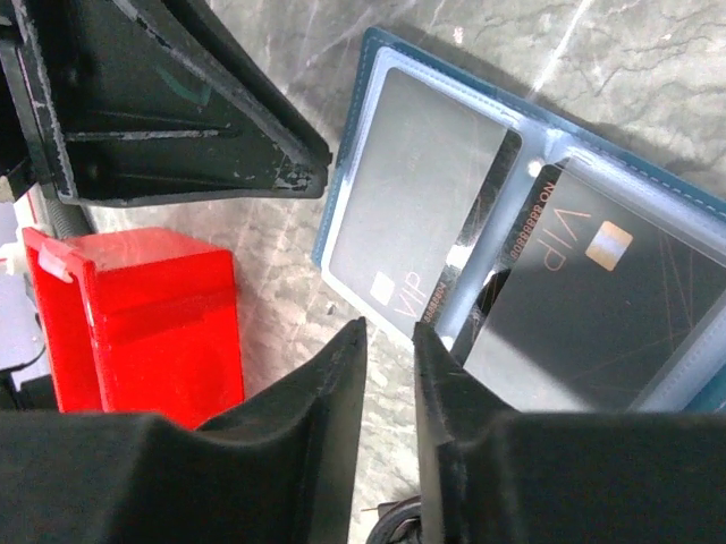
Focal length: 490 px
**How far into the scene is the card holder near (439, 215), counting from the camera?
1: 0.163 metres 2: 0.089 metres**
1: 0.163 metres

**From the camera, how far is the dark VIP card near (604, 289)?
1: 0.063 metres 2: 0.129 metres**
2: 0.129 metres

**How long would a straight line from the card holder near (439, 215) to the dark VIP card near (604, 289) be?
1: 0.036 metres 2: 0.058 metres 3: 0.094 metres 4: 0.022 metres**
2: 0.058 metres

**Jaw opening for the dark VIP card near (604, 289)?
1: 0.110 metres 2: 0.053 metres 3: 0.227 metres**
2: 0.053 metres

